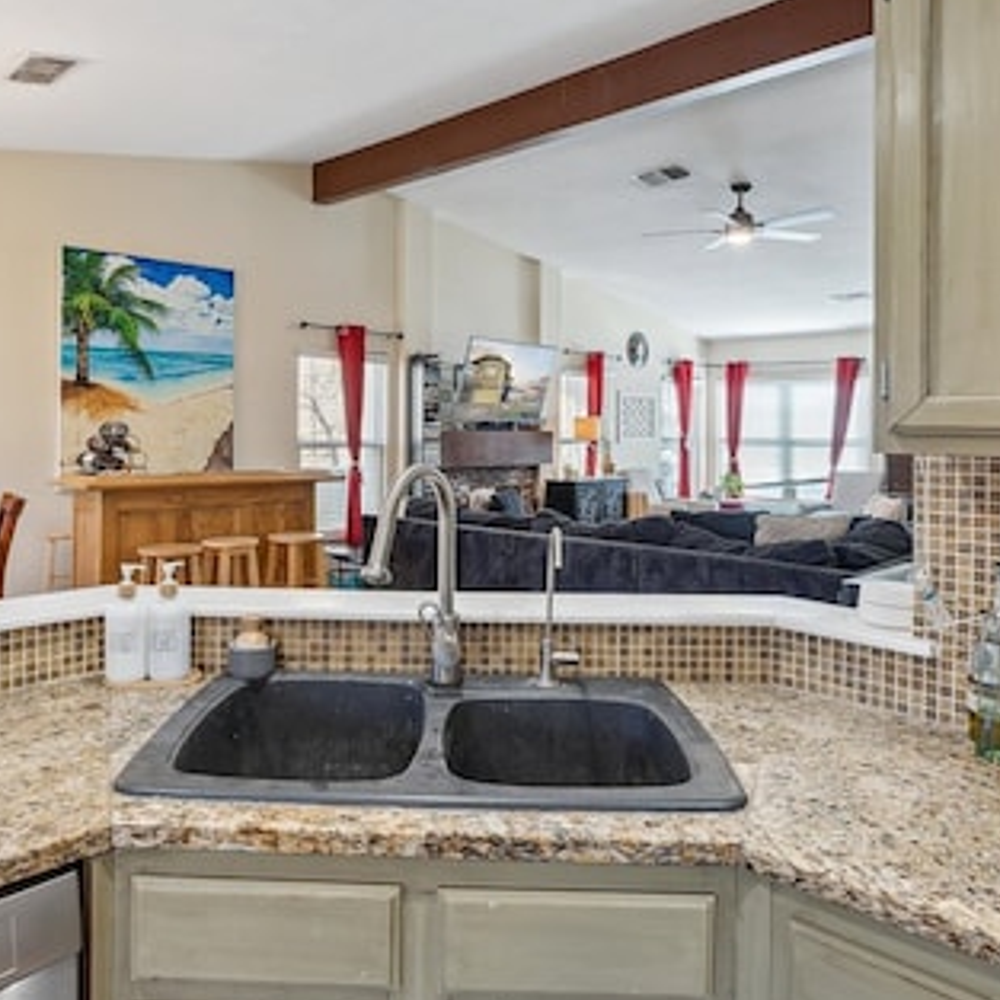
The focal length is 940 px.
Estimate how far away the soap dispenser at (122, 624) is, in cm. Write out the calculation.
Endpoints: (125, 563), (125, 685)
Physical size ~ 21.8 cm
Apparent size = 685 - 563 = 122 px
Distance from the camera = focal length * physical size / apparent size = 940 * 21.8 / 122 = 168.0 cm
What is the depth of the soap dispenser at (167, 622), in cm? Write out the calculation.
Endpoints: (169, 562), (169, 681)
Physical size ~ 21.7 cm
Apparent size = 681 - 562 = 119 px
Distance from the camera = focal length * physical size / apparent size = 940 * 21.7 / 119 = 171.4 cm
